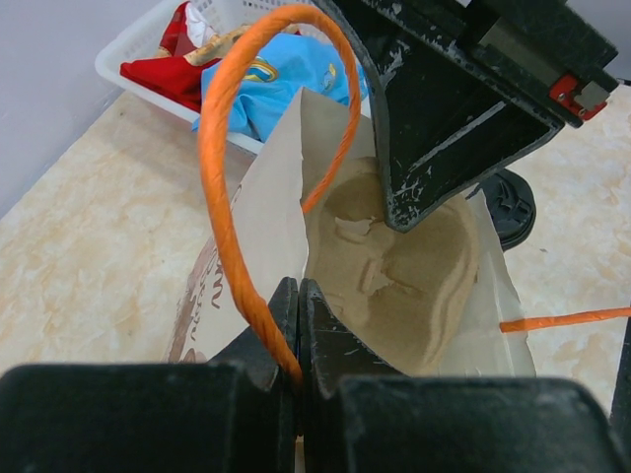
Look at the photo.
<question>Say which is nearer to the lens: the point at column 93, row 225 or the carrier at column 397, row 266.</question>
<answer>carrier at column 397, row 266</answer>
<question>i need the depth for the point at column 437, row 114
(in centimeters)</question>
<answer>15.5</answer>
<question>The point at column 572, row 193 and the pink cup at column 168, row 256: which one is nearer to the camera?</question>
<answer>not in the image</answer>
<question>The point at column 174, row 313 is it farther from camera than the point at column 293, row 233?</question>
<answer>yes</answer>
